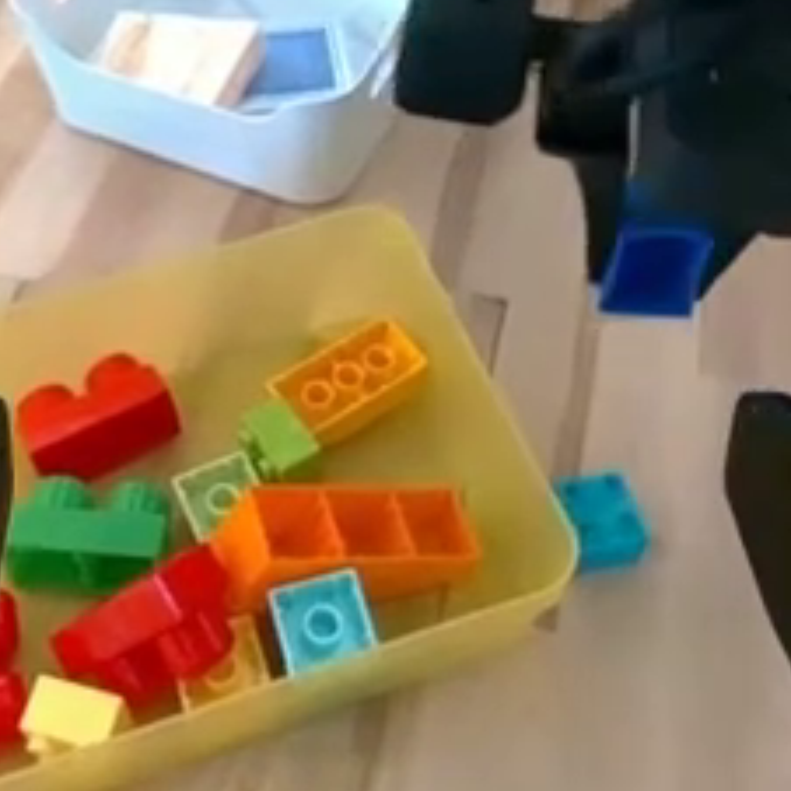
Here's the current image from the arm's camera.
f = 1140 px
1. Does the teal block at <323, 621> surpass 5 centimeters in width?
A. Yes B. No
B.
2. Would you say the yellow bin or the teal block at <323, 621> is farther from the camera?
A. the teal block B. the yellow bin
B.
